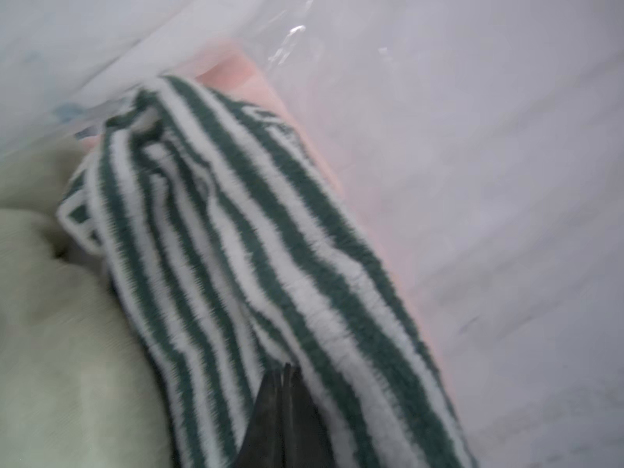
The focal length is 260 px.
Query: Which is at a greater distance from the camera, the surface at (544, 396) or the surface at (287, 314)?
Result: the surface at (544, 396)
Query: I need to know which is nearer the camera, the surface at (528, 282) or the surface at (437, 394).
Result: the surface at (437, 394)
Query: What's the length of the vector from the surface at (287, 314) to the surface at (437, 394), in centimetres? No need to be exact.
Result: 5 cm
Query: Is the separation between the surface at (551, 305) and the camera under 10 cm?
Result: nope
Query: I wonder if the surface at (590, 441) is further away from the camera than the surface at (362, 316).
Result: yep
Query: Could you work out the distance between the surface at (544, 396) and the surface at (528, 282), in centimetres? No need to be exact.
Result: 6 cm
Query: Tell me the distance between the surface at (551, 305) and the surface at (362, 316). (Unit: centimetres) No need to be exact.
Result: 15 cm
